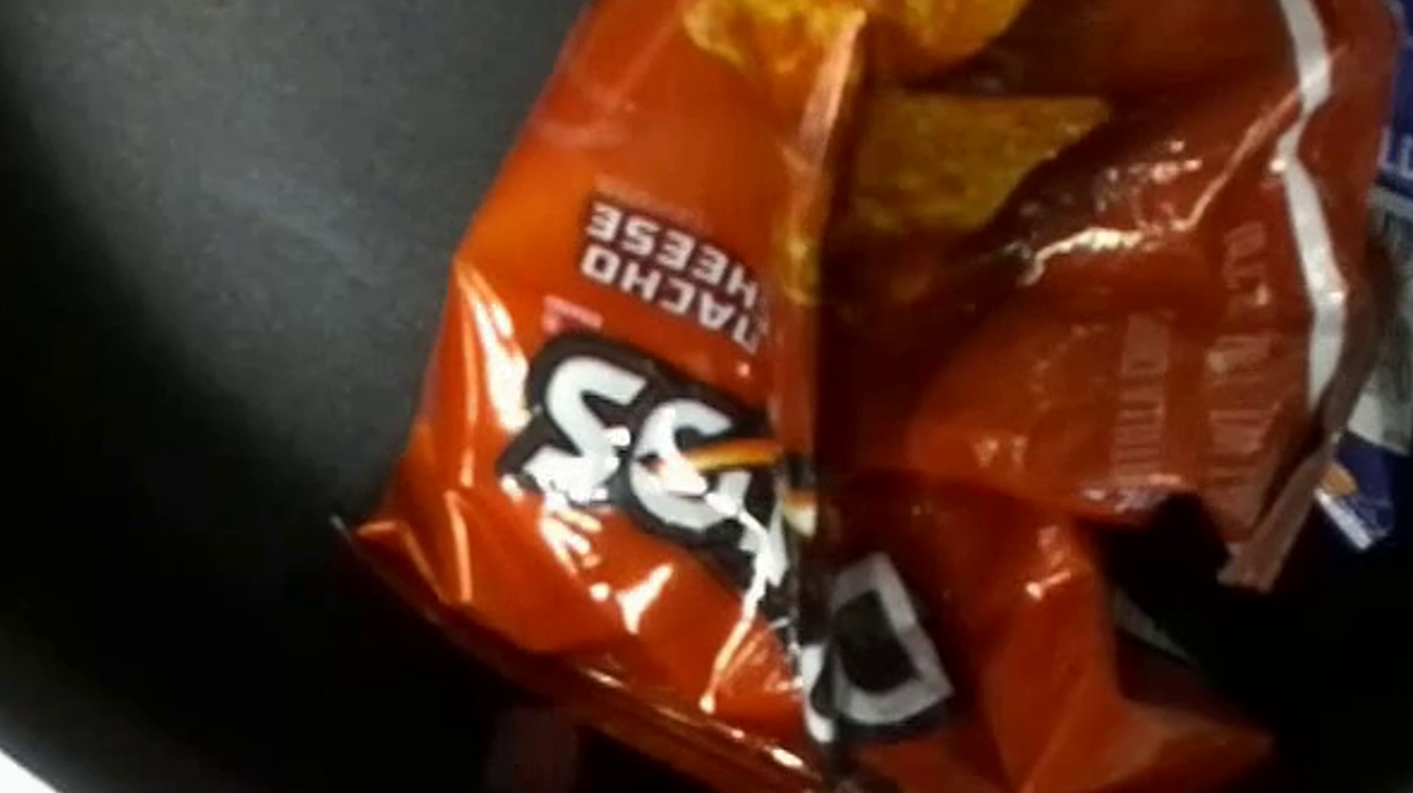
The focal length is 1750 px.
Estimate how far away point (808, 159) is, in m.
0.164
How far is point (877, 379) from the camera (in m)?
0.190
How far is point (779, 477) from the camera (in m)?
0.184
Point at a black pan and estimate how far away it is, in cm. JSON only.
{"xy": [8, 212], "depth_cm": 21.8}
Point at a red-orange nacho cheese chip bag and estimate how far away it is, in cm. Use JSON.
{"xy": [913, 264], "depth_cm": 18.5}
